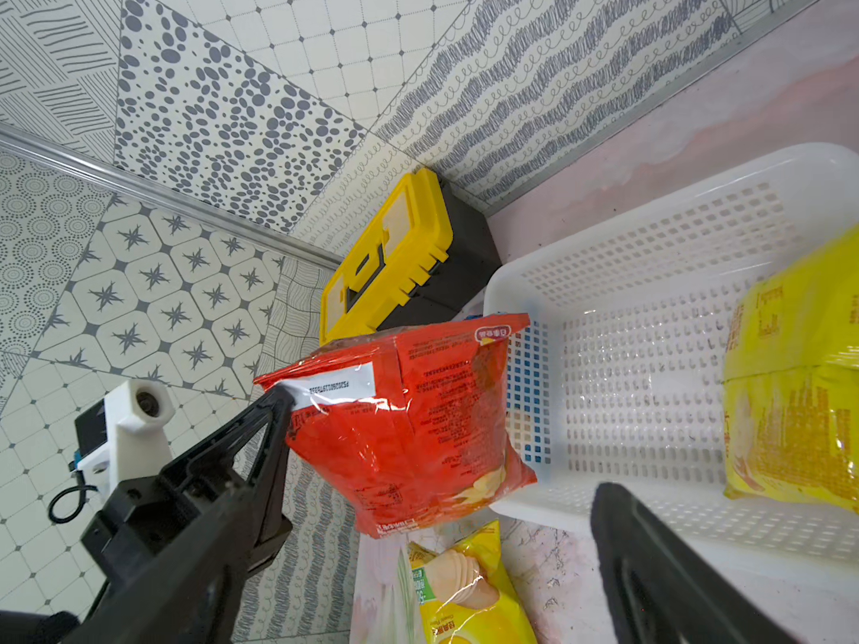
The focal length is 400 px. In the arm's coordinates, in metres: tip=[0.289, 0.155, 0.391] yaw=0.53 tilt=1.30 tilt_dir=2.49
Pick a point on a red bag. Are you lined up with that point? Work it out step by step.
Red bag: pixel (397, 423)
Going straight down, the gripper lands at: (809, 562)
Error right in the picture ≈ -0.110 m
Error up in the picture ≈ 0.060 m
Picture right, in the arm's axes = (cos(yaw), sin(yaw)) = (cos(0.53), sin(0.53)) = (0.863, 0.506)
Picture up, in the arm's axes = (-sin(yaw), cos(yaw)) = (-0.506, 0.863)
Move = error right × picture right + error up × picture up = -0.110 × (0.863, 0.506) + 0.060 × (-0.506, 0.863) = (-0.125, -0.004) m
Target = tip + move = (0.289, 0.155) + (-0.125, -0.004) = (0.164, 0.151) m
Length of the move = √((-0.125)² + (-0.004)²) = 0.125 m
Lined up (within 0.02 m)? 0.125 ≥ 0.02, so no
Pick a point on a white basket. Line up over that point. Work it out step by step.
White basket: pixel (630, 293)
Going straight down, the gripper lands at: (809, 562)
Error right in the picture ≈ -0.073 m
Error up in the picture ≈ 0.248 m
Picture right, in the arm's axes = (cos(yaw), sin(yaw)) = (cos(0.53), sin(0.53)) = (0.863, 0.506)
Picture up, in the arm's axes = (-sin(yaw), cos(yaw)) = (-0.506, 0.863)
Move = error right × picture right + error up × picture up = -0.073 × (0.863, 0.506) + 0.248 × (-0.506, 0.863) = (-0.188, 0.177) m
Target = tip + move = (0.289, 0.155) + (-0.188, 0.177) = (0.101, 0.332) m
Length of the move = √((-0.188)² + 0.177²) = 0.258 m
Lined up to begin with (within 0.02 m)? 0.258 ≥ 0.02, so no
